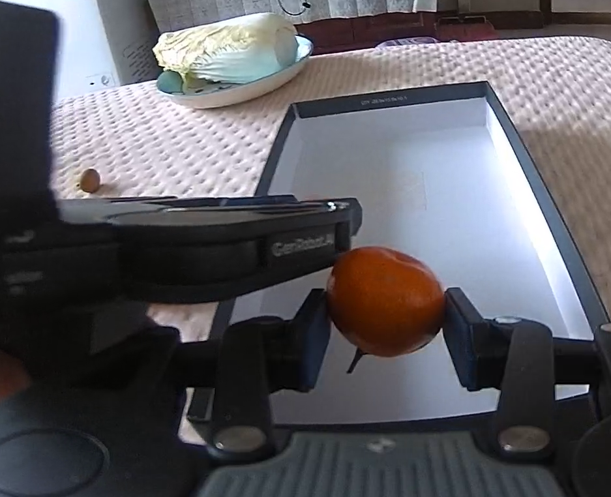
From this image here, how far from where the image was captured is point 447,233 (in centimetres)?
29.6

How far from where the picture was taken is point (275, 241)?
132 millimetres

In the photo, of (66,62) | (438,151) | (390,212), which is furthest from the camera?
(66,62)

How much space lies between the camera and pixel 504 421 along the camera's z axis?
61 mm

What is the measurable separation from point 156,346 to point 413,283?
6.9 centimetres

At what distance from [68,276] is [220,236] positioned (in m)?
0.039

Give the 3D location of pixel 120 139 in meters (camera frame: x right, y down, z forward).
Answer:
(-0.221, -0.120, 0.533)

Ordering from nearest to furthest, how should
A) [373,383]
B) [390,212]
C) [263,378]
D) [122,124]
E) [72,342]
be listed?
[263,378] → [72,342] → [373,383] → [390,212] → [122,124]

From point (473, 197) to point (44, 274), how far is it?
0.284 meters

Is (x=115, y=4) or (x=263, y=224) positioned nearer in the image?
(x=263, y=224)

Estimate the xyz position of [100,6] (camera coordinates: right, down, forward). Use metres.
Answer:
(-0.856, -0.909, 1.628)

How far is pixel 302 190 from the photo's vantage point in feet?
1.201

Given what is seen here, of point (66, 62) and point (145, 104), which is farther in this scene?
point (66, 62)

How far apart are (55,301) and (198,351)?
0.038 m

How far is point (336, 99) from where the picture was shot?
15.65 inches

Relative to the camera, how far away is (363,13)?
168.8cm

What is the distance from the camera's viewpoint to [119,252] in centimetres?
11.1

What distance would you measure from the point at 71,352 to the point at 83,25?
200.7cm

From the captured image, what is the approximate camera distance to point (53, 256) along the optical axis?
10.0 centimetres

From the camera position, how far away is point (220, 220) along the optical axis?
124 millimetres

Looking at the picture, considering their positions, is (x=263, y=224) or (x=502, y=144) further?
(x=502, y=144)

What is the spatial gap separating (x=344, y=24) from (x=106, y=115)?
1.386 meters

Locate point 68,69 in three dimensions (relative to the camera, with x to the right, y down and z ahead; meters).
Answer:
(-1.067, -0.727, 1.830)
